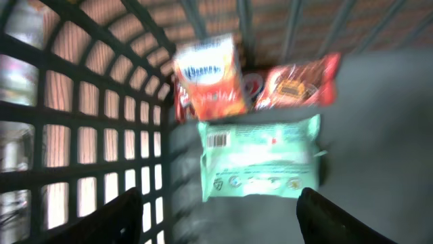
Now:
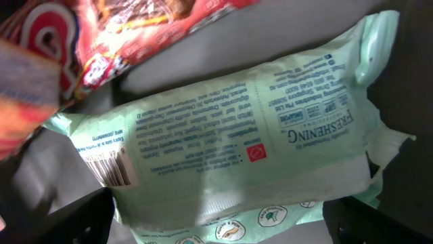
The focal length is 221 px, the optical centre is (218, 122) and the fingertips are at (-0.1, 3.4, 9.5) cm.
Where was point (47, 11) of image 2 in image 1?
[252, 77]
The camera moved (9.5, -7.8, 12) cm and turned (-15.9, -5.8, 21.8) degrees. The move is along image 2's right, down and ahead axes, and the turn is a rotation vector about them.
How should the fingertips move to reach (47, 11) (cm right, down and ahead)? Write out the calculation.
Match in image 1: (252, 77)
Lens distortion: small
With the camera's turn undone = (252, 77) rotated by (15.9, 5.8, -21.8) degrees = (246, -8)
Parallax in x = 246 - 47 = 199 px
Pixels from centre = 246 - 218 = 28 px
Depth = (focal length * move right - pixels from centre * move ahead) / parallax = (221 * 9.5 - 28 * 12) / 199 = (2099.5 - 336) / 199 = 1763.5 / 199 = 8.9 cm
Right of the camera ~ -7.0 cm
Down from the camera ~ -4.5 cm
Offset = (right, down, depth) - fingertips = (-7.0, -4.5, 8.9) - (-0.1, 3.4, 9.5) = (-6.9, -7.9, -0.6) cm
Between the fingers? no
